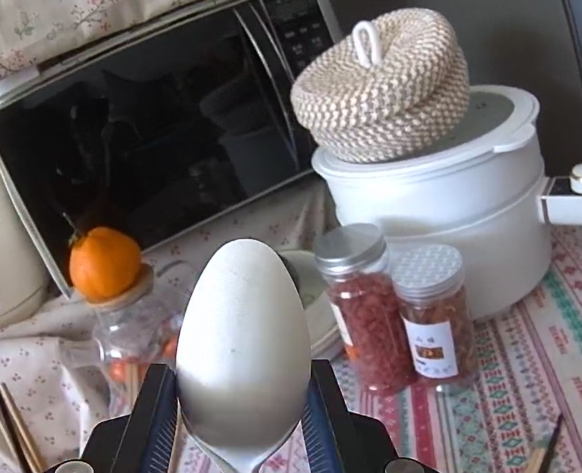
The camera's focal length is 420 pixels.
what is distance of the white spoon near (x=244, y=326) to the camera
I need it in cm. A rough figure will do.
10 centimetres
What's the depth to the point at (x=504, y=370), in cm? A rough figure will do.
41 centimetres
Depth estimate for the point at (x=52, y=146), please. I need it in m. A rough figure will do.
0.54 metres
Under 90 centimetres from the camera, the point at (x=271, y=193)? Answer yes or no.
Yes
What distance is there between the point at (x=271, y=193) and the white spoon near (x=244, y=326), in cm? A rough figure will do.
60 centimetres
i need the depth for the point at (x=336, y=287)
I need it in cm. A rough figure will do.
40 centimetres
